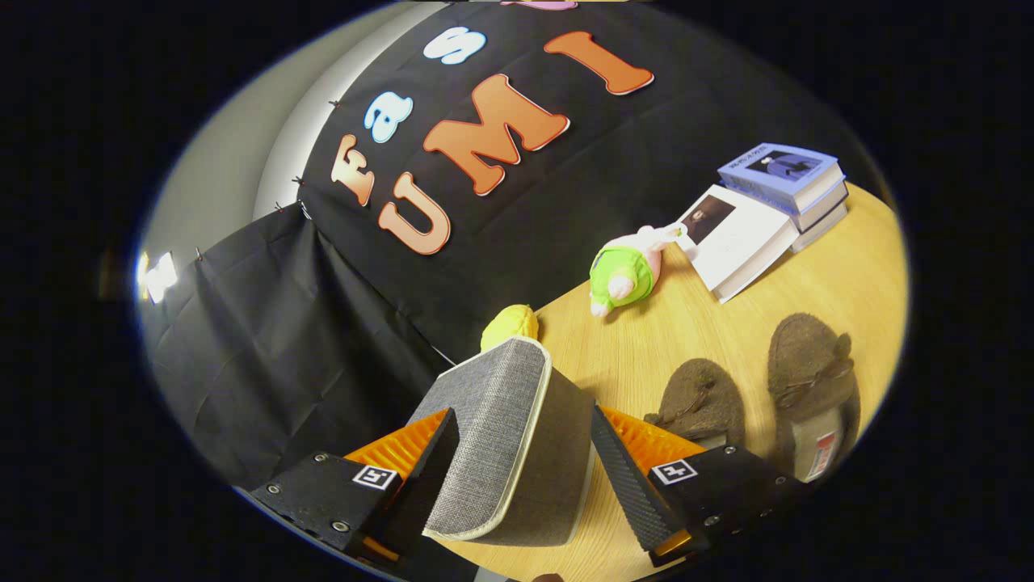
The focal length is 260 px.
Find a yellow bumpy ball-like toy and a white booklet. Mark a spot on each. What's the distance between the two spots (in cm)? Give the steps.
Yellow bumpy ball-like toy: at (514, 322), depth ≈ 58.4 cm
White booklet: at (741, 233), depth ≈ 26.7 cm
Difference across the image ≈ 36.5 cm
Depth difference = 58.4 - 26.7 = 31.7 cm
Total distance = √(difference across the image² + depth difference²) = √(36.5² + 31.7²) = 48.3 cm
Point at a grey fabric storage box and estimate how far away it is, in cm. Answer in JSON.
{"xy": [540, 499], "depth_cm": 16.7}
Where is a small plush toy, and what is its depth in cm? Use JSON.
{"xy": [626, 263], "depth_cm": 38.3}
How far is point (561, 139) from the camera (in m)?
0.55
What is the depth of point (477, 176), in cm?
66.9
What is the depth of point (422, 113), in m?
0.56
